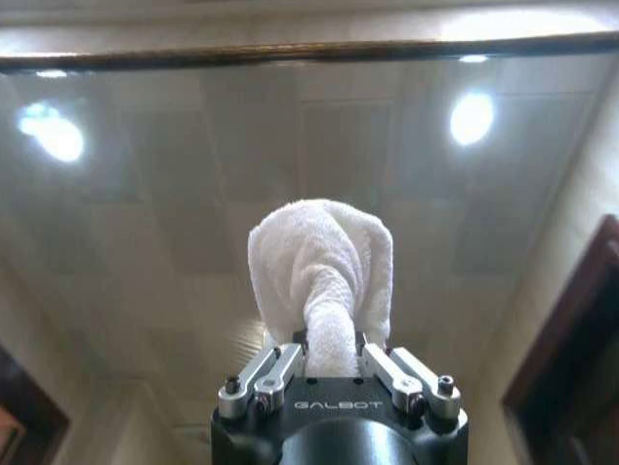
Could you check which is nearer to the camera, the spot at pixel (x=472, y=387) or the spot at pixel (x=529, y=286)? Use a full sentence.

Of the spot at pixel (x=472, y=387) and the spot at pixel (x=529, y=286), the one in front from the camera's view is the spot at pixel (x=529, y=286).

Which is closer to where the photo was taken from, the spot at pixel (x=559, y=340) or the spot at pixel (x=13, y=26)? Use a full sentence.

Between the spot at pixel (x=559, y=340) and the spot at pixel (x=13, y=26), the one closer to the camera is the spot at pixel (x=13, y=26).

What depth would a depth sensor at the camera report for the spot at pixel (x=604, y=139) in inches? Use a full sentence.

In camera coordinates, the spot at pixel (x=604, y=139) has a depth of 36.4 inches.

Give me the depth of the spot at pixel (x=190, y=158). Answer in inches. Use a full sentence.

The spot at pixel (x=190, y=158) lies at roughly 43.3 inches from the camera.

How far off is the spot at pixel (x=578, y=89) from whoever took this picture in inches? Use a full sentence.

The range from the camera to the spot at pixel (x=578, y=89) is 37.4 inches.

